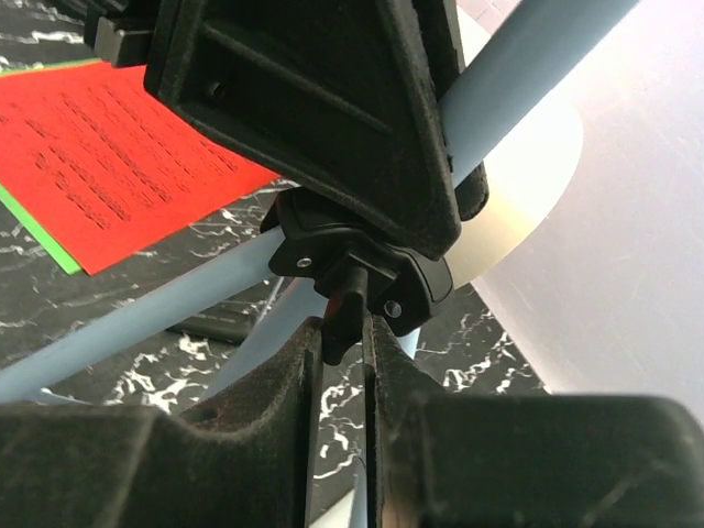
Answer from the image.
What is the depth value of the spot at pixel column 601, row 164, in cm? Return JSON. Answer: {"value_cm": 53.4}
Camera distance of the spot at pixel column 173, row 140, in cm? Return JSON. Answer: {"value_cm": 50.7}
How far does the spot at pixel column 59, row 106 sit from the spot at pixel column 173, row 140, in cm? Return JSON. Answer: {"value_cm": 10.3}
